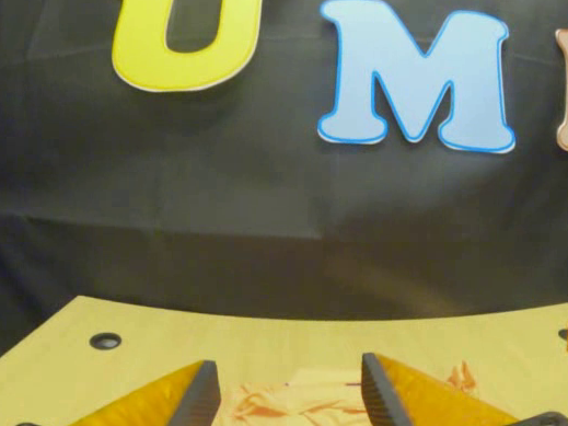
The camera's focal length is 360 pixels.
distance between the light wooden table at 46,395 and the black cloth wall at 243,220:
477 millimetres
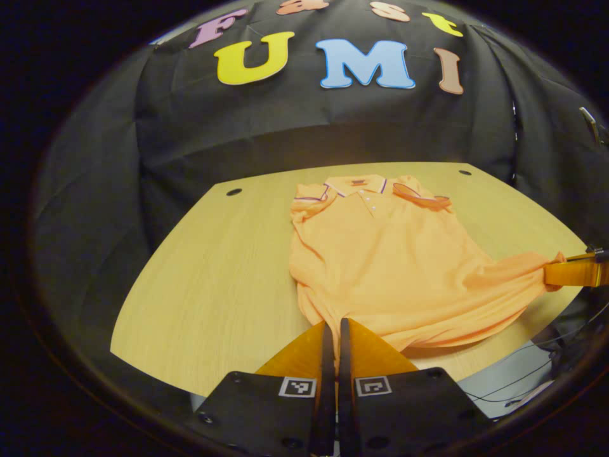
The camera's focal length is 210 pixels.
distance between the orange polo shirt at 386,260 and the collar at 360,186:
307 millimetres
